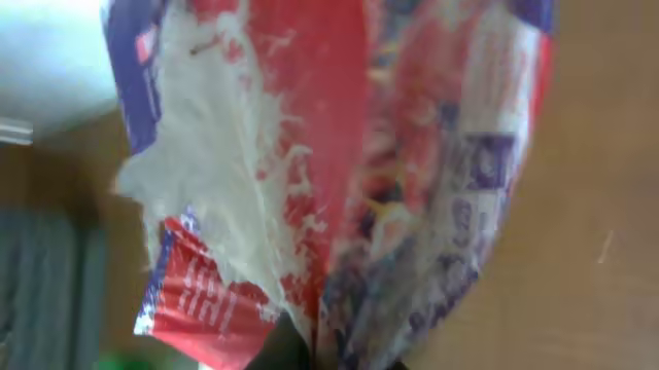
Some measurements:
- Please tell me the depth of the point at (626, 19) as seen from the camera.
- 6.4 in
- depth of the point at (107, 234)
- 18.3 in
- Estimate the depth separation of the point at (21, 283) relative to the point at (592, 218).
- 8.7 in
